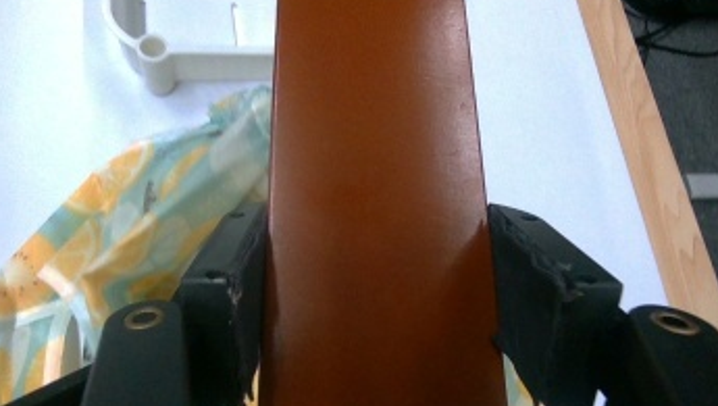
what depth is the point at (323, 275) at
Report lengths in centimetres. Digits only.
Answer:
8.3
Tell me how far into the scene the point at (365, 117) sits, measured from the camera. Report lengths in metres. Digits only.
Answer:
0.094
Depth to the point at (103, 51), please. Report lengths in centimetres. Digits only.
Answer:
26.0
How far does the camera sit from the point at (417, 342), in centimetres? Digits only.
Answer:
7.9
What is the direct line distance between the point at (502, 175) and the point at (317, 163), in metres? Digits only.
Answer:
0.257
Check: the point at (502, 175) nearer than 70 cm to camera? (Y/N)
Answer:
Y
